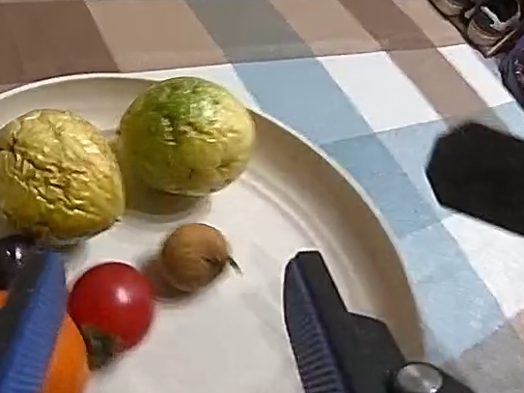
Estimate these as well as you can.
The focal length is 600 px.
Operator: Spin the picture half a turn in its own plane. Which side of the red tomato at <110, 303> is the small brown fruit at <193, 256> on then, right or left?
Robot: left
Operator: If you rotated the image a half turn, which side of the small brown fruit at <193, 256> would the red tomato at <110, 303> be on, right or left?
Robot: right
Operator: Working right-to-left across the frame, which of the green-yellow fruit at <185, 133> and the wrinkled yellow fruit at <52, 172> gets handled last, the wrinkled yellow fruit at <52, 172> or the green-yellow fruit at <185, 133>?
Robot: the wrinkled yellow fruit
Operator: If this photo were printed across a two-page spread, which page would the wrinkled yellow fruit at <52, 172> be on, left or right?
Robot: left
